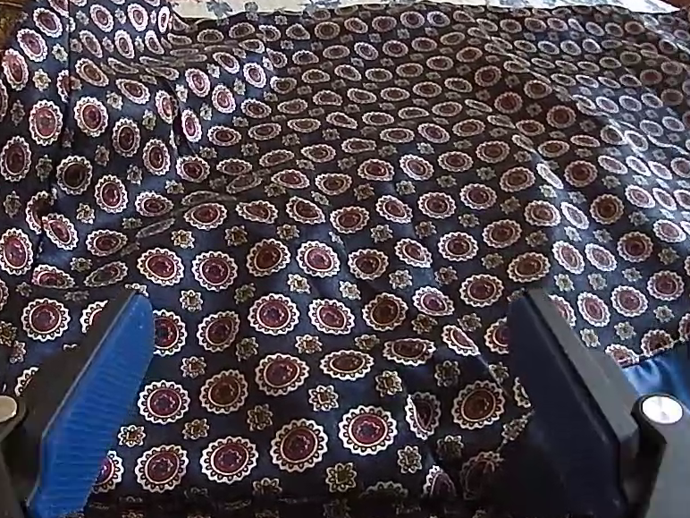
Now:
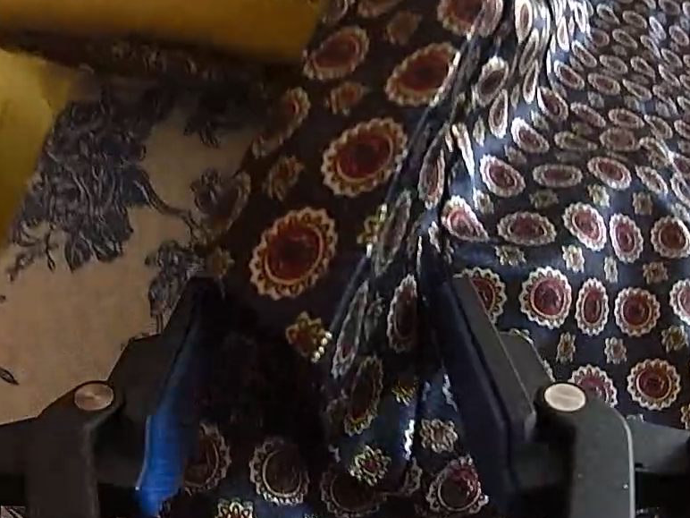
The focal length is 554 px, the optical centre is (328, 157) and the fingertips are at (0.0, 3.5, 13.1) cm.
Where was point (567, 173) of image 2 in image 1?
[163, 224]
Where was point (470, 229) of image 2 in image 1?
[57, 281]
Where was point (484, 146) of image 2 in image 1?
[94, 223]
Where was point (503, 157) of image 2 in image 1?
[118, 227]
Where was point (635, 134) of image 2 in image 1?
[272, 170]
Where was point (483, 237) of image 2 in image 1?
[68, 285]
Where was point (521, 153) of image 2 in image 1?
[140, 219]
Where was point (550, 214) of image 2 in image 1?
[128, 260]
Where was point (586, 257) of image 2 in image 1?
[151, 292]
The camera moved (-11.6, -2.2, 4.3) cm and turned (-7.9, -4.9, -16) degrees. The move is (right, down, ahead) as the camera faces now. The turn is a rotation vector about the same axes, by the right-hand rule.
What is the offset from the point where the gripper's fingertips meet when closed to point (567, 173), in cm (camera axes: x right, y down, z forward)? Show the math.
Match in image 1: (163, 224)
Lens distortion: significant, but it mostly cancels in the depth
With the camera's turn undone = (163, 224) rotated by (7.9, 4.9, 16) degrees = (212, 107)
Parallax in x = 212 - 567 = -355 px
Pixels from centre = 212 - 328 = -116 px
Depth = (focal length * move right - pixels from centre * move ahead) / parallax = (554 * (-11.6) - (-116) * 4.3) / (-355) = (-6426.4 - (-498.8)) / (-355) = -5927.6 / (-355) = 16.7 cm
Right of the camera ≈ 7.7 cm
Down from the camera ≈ 0.5 cm
Offset = (right, down, depth) - fingertips = (7.7, 0.5, 16.7) - (0.0, 3.5, 13.1) = (7.7, -3.0, 3.6) cm
Between the fingers? no
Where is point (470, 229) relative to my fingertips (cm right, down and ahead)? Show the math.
Match in image 1: (57, 281)
Lens distortion: too large to triangulate
Estimated depth ≈ 14.2 cm
Right of the camera = (x - centre x) * depth / focal length = (470 - 328) * 14.2 / 554 = 3.6 cm
Down from the camera = (y - centre y) * depth / focal length = (229 - 157) * 14.2 / 554 = 1.8 cm
Offset = (right, down, depth) - fingertips = (3.6, 1.8, 14.2) - (0.0, 3.5, 13.1) = (3.6, -1.7, 1.1) cm
Between the fingers? maybe
